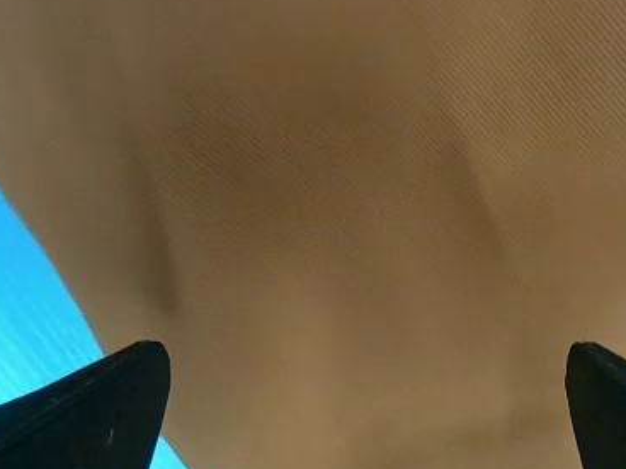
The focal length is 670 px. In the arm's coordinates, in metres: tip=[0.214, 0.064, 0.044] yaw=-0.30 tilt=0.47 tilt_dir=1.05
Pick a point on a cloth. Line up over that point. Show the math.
Cloth: at (490, 119)
Where the gripper would land: (354, 283)
Error right in the image ≈ 0.036 m
Error up in the image ≈ 0.044 m
Image right, in the arm's axes = (cos(yaw), sin(yaw)) = (cos(-0.30), sin(-0.30)) = (0.955, -0.296)
Image up, in the arm's axes = (-sin(yaw), cos(yaw)) = (0.296, 0.955)
Move = error right × image right + error up × image up = 0.036 × (0.955, -0.296) + 0.044 × (0.296, 0.955) = (0.047, 0.031) m
New position = tip + move = (0.214, 0.064) + (0.047, 0.031) = (0.261, 0.095) m
Length of the move = √(0.047² + 0.031²) = 0.056 m
Lined up to begin with (within 0.02 m)? 0.056 ≥ 0.02, so no
